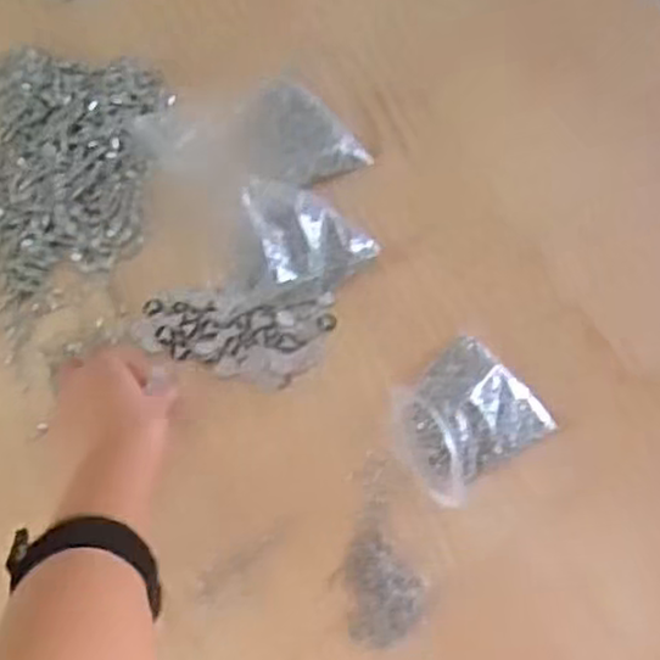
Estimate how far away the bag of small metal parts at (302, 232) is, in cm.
61.4
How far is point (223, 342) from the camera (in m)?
0.602
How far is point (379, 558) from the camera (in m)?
0.545
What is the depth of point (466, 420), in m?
0.562
